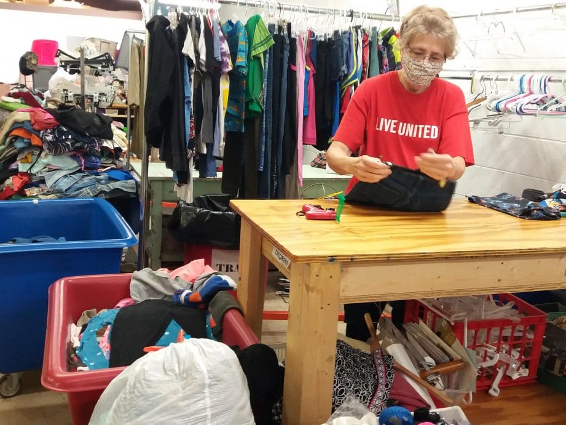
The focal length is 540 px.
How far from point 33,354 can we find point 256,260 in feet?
3.85

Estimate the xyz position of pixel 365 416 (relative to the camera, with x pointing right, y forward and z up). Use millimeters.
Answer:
(216, 1398, -528)

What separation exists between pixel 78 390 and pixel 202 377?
39cm

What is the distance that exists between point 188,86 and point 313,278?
2.00 m

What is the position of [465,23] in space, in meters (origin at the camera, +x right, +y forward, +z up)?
(1.18, 3.45, 1.22)

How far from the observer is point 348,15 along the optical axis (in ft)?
11.4

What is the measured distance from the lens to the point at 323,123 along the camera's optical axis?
132 inches

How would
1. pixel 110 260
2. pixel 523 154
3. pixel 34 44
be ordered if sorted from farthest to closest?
pixel 34 44 > pixel 523 154 > pixel 110 260

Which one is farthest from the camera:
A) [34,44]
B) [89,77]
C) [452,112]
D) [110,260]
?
[34,44]

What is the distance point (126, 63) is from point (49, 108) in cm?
139

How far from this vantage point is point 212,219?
3.36 m

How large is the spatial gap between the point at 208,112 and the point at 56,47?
5.92m

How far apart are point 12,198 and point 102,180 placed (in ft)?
1.84

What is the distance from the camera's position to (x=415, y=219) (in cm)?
173

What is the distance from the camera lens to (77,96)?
166 inches

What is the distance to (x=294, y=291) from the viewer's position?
134cm

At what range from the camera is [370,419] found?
1.38m

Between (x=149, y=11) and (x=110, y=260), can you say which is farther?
(x=149, y=11)

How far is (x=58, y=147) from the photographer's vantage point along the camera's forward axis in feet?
11.4

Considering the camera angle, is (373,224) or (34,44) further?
(34,44)

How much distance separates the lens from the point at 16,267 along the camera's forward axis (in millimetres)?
2214

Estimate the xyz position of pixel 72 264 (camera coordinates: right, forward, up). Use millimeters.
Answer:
(-878, 2303, -218)

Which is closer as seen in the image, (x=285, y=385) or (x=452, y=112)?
(x=285, y=385)
